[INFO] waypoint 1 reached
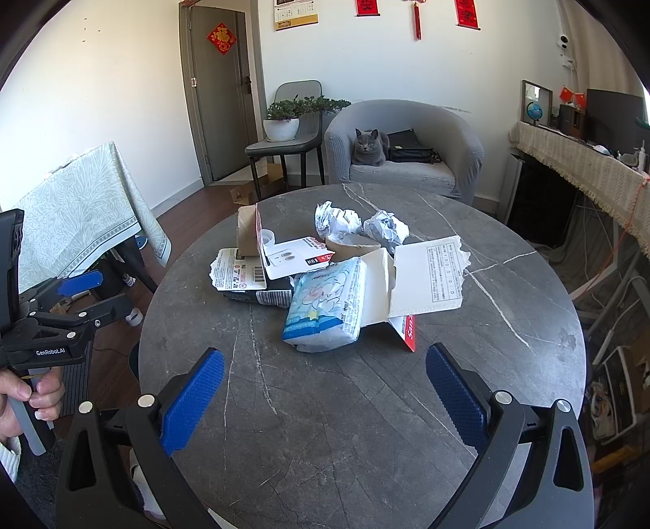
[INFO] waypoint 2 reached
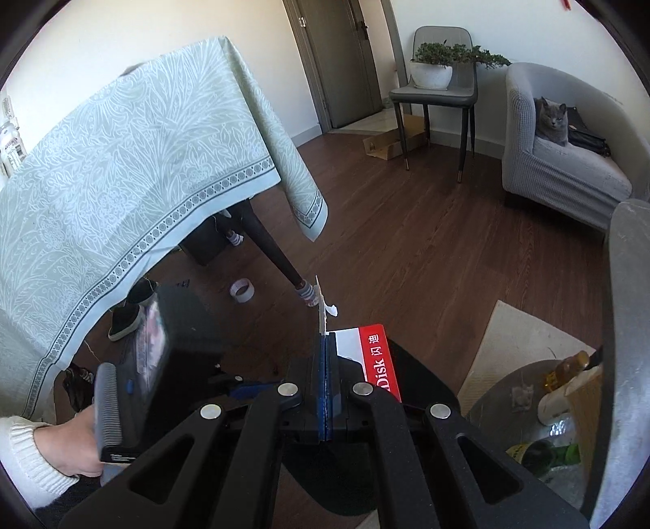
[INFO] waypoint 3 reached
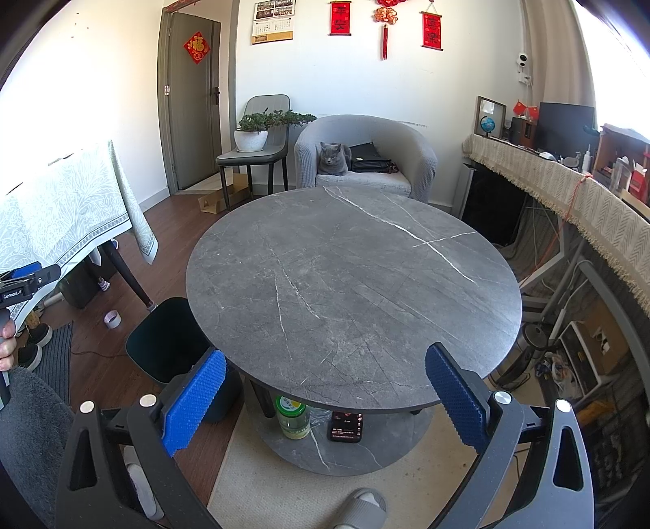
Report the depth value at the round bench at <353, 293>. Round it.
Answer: 0.26 m
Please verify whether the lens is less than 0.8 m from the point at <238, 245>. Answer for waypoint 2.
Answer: No
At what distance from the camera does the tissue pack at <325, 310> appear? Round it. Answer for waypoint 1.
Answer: 0.17 m
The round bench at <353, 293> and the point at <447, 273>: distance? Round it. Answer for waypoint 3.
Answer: 0.14 m
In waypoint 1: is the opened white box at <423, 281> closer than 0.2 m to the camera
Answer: Yes
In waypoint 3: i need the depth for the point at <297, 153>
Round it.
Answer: 1.09 m
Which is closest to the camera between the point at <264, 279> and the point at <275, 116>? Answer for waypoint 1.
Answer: The point at <264, 279>
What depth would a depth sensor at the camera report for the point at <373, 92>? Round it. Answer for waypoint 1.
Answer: 1.26 m
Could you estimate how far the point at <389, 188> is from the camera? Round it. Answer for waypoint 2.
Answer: 1.11 m
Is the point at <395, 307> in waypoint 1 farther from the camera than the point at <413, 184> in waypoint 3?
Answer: No
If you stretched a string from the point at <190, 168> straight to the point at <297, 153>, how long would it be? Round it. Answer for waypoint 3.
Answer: 1.83 m
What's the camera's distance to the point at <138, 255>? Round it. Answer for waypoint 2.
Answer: 0.30 m
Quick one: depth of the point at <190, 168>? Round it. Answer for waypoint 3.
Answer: 2.24 m
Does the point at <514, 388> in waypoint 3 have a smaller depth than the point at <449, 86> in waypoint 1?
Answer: Yes
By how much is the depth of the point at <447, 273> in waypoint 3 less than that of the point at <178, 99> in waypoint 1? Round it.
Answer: 1.25 m
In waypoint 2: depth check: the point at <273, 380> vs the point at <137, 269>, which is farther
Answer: The point at <273, 380>
